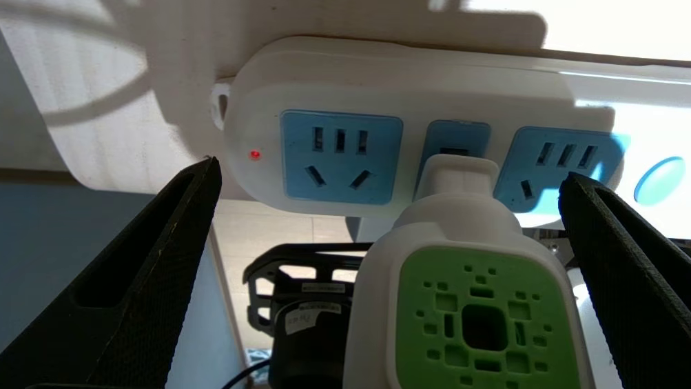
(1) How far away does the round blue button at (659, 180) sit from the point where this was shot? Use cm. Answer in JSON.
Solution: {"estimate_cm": 13.5}
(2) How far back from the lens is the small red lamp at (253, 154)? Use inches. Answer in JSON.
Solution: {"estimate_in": 5.3}
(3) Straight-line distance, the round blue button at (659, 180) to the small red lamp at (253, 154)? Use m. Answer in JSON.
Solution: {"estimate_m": 0.124}
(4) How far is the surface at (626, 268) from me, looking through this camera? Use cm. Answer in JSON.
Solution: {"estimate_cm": 9.0}
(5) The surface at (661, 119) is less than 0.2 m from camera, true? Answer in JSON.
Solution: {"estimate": true}
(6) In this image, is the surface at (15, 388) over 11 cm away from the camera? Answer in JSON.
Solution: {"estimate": false}
